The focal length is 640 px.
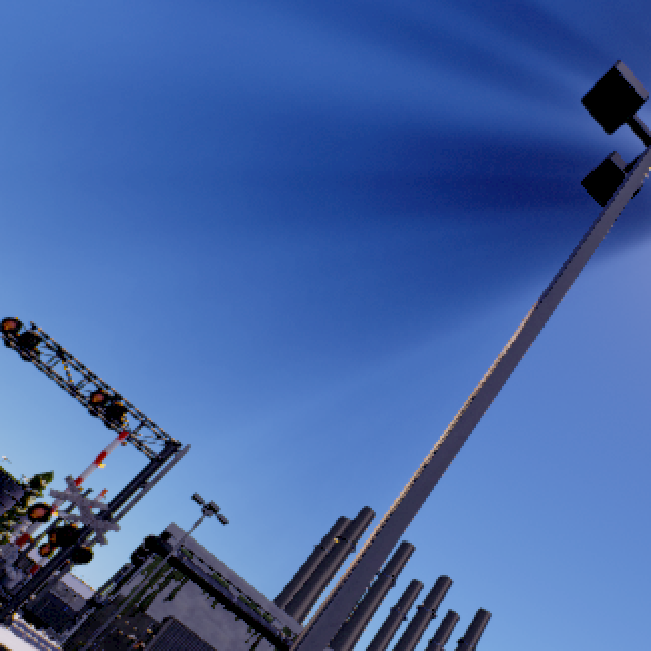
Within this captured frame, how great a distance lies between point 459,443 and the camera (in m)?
5.68

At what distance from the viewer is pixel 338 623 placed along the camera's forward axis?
4.69 meters

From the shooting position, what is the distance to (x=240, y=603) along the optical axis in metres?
47.2

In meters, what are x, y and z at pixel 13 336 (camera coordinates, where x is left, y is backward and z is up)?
(11.65, -28.04, -0.79)

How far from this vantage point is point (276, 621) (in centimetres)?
4840

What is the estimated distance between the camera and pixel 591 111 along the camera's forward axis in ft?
29.8

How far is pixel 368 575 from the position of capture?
4.91 metres

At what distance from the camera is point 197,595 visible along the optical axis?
48.1 metres

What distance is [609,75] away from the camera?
8631mm

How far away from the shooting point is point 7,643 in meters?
17.0
